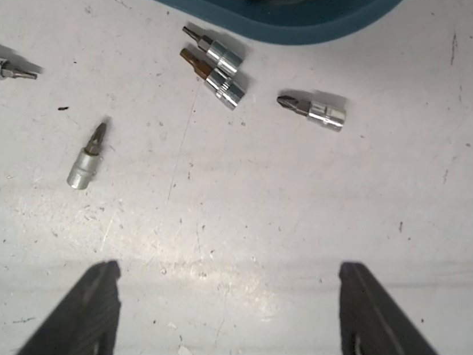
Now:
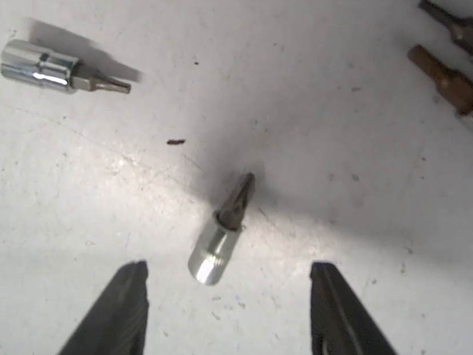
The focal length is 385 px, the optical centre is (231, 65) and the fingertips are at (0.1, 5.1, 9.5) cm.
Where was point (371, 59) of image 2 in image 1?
[165, 58]
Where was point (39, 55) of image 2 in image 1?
out of view
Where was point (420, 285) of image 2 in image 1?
[198, 185]
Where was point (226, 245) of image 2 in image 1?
[89, 164]
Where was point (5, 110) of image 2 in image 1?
out of view
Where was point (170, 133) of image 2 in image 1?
[60, 103]
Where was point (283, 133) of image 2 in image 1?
[122, 100]
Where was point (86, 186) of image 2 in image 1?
[9, 139]
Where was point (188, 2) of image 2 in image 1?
[71, 28]
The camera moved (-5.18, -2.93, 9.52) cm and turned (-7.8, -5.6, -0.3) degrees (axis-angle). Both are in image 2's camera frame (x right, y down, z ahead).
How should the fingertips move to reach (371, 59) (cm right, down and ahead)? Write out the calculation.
In image 1: (165, 58)
Lens distortion: small
Corrected for the turn = (165, 58) rotated by (7.8, 5.6, 0.3) degrees = (203, 5)
Disparity in x = 203 − 371 = -168 px
Pixels from centre = 203 − 231 = -28 px
Depth = (focal length × move right − pixels from centre × move ahead) ÷ disparity = (385 × (-5.18) − (-28) × 9.52) ÷ (-168) = (-1994.3 − (-266.56)) ÷ (-168) = -1727.74 ÷ (-168) = 10.3 cm
Right of the camera = (x − centre x) × depth ÷ focal length = (371 − 231) × 10.3 ÷ 385 = 3.7 cm
Down from the camera = (y − centre y) × depth ÷ focal length = (59 − 65) × 10.3 ÷ 385 = -0.2 cm
From the fingertips = (right, down, depth) − fingertips = (3.7, -0.2, 10.3) − (0.1, 5.1, 9.5) = (3.6, -5.3, 0.8) cm
Would the fingertips close on that exact spot? no
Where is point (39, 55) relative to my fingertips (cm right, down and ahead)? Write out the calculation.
In image 1: out of view, so can't triangulate
Estimated depth ≈ 11.1 cm
Right of the camera = (x − centre x) × depth ÷ focal length = (39 − 231) × 11.1 ÷ 385 = -5.5 cm
Down from the camera = (y − centre y) × depth ÷ focal length = (55 − 65) × 11.1 ÷ 385 = -0.3 cm
From the fingertips = (right, down, depth) − fingertips = (-5.5, -0.3, 11.1) − (0.1, 5.1, 9.5) = (-5.6, -5.4, 1.6) cm
Would the fingertips close on that exact spot? no
